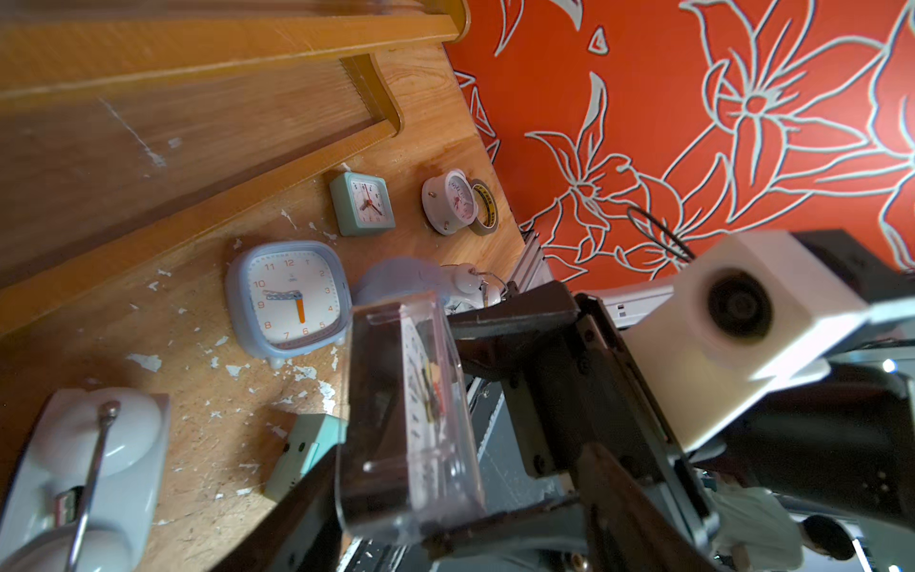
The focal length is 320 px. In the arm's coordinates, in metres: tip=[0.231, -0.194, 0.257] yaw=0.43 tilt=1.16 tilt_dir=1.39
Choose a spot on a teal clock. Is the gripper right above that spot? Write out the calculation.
Teal clock: at (357, 191)
Going straight down, the gripper lands at: (198, 434)
Gap right in the image ~ 0.082 m
Gap up in the image ~ 0.231 m
Image right, in the arm's axes = (cos(yaw), sin(yaw)) = (cos(0.43), sin(0.43)) = (0.909, 0.417)
Image up, in the arm's axes = (-sin(yaw), cos(yaw)) = (-0.417, 0.909)
Move = gap right * image right + gap up * image up = 0.082 * (0.909, 0.417) + 0.231 * (-0.417, 0.909) = (-0.022, 0.244) m
Target = tip + move = (0.231, -0.194) + (-0.022, 0.244) = (0.209, 0.050) m
Length of the move = sqrt((-0.022)**2 + 0.244**2) = 0.245 m
Lined up (within 0.02 m)? 0.245 >= 0.02, so no
